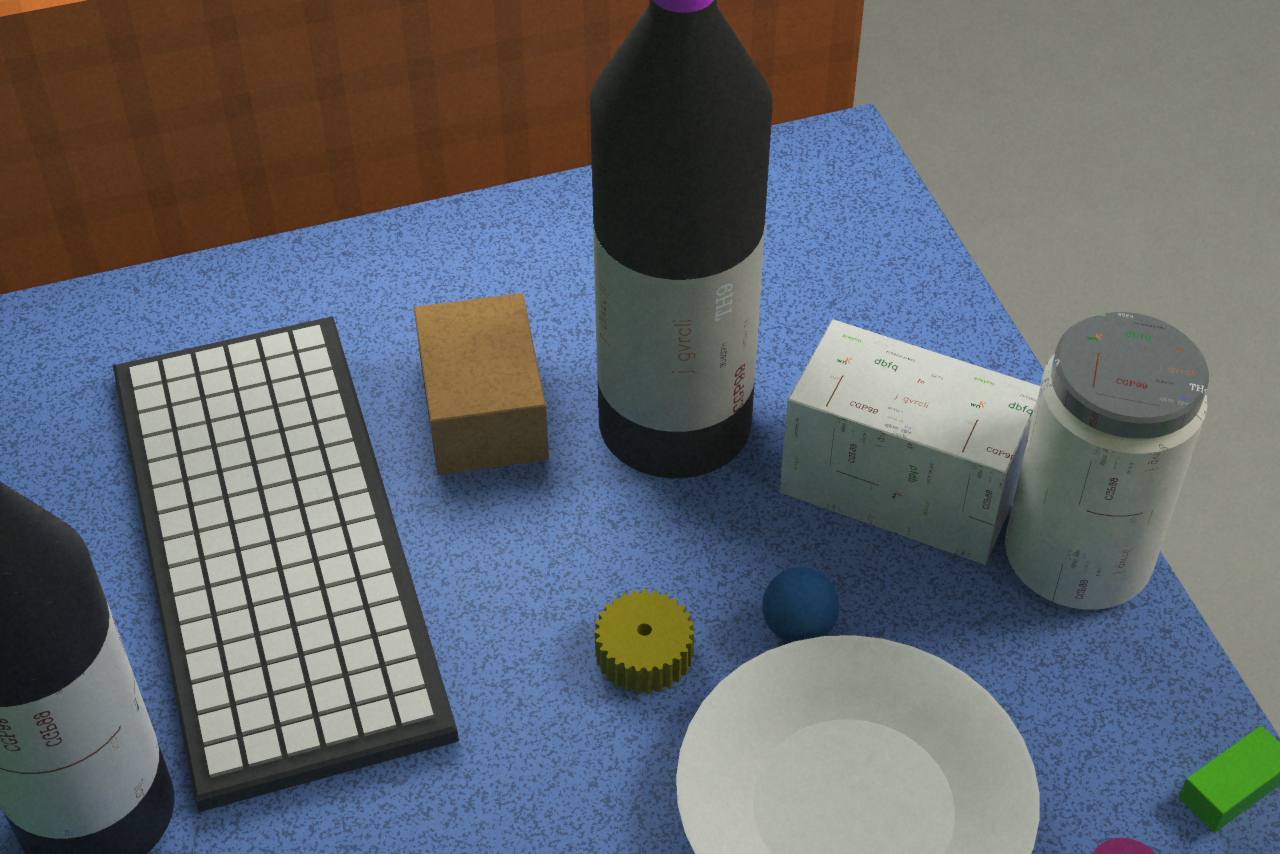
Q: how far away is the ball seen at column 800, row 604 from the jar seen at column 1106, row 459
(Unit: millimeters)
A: 168 millimeters
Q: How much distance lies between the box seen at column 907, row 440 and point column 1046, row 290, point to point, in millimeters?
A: 1358 millimeters
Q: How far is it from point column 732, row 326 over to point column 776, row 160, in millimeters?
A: 284 millimeters
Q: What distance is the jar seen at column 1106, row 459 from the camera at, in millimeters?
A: 904 millimeters
